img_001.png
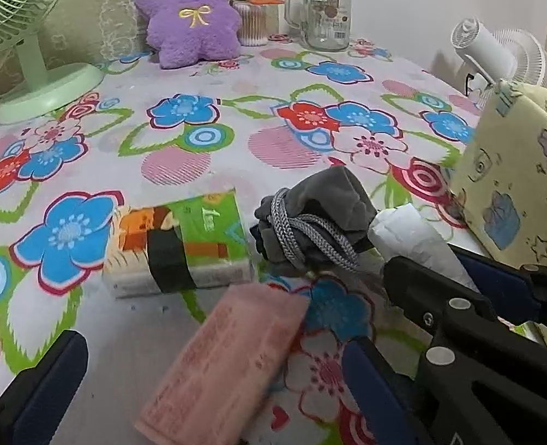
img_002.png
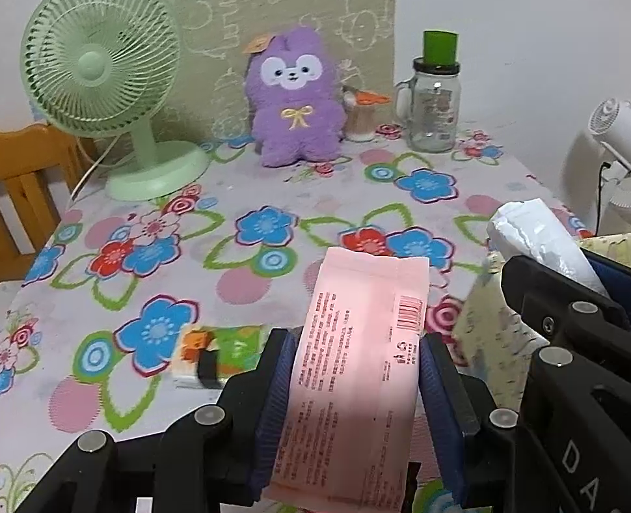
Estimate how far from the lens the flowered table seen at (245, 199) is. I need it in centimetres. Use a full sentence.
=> From the viewpoint of this photo, the flowered table seen at (245, 199) is 50.8 cm away.
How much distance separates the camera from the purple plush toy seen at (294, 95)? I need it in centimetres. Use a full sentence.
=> The camera's distance to the purple plush toy seen at (294, 95) comes out to 53.5 cm.
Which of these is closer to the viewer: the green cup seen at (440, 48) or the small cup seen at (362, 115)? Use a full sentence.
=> Of the two, the green cup seen at (440, 48) and the small cup seen at (362, 115), the one nearest the camera is the green cup.
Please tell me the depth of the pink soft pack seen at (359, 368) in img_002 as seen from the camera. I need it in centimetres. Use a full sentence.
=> The camera sees the pink soft pack seen at (359, 368) in img_002 at a depth of 11.5 cm.
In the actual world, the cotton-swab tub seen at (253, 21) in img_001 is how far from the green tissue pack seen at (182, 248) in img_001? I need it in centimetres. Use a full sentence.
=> Measured in 3D, the distance from the cotton-swab tub seen at (253, 21) in img_001 to the green tissue pack seen at (182, 248) in img_001 is 45.6 cm.
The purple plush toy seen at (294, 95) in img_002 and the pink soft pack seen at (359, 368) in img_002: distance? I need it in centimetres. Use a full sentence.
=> The actual distance between the purple plush toy seen at (294, 95) in img_002 and the pink soft pack seen at (359, 368) in img_002 is close to 49.6 cm.
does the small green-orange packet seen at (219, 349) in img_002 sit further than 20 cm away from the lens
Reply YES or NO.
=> YES
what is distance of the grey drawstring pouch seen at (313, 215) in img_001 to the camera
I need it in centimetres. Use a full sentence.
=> The grey drawstring pouch seen at (313, 215) in img_001 appears at a camera distance of 14.7 cm.
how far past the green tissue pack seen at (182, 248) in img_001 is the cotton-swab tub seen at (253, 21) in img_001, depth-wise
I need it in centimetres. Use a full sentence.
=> The camera's distance to the cotton-swab tub seen at (253, 21) in img_001 is greater than its distance to the green tissue pack seen at (182, 248) in img_001 by 31.4 cm.
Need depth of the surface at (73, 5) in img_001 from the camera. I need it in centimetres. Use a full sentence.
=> The distance between the lens and the surface at (73, 5) in img_001 is 38.9 cm.
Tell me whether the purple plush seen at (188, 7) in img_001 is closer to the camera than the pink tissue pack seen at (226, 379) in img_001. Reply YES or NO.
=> NO
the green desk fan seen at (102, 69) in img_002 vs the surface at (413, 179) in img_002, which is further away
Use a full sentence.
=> As for the green desk fan seen at (102, 69) in img_002 and the surface at (413, 179) in img_002, the farther away is the surface at (413, 179) in img_002.
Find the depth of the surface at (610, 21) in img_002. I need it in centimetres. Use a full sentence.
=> From the look of it, the surface at (610, 21) in img_002 is 56.7 cm from the camera.
